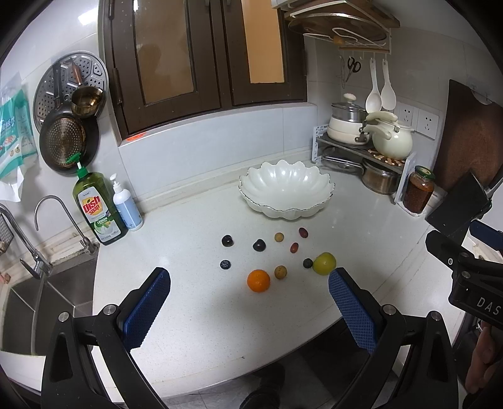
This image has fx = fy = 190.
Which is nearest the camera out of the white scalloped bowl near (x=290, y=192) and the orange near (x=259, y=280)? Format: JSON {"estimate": "orange"}
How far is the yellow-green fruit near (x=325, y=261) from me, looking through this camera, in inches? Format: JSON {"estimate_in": 13.8}
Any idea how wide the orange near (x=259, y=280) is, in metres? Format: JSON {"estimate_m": 0.044}
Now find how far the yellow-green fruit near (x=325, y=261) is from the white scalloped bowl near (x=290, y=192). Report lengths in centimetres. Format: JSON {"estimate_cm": 30.7}
